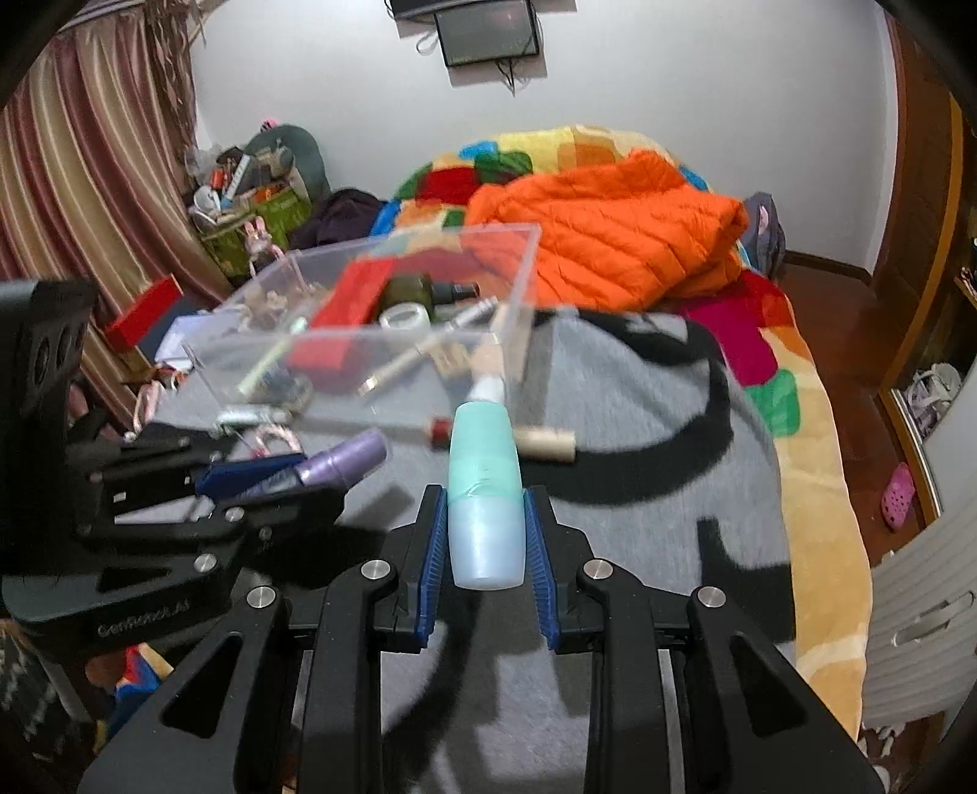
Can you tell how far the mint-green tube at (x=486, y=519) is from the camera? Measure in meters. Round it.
0.11 m
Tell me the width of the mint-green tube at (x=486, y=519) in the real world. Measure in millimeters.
24 mm
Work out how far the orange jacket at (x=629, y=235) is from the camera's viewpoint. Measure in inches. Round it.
17 in
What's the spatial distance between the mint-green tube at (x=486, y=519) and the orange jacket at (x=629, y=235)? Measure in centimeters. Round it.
46 cm
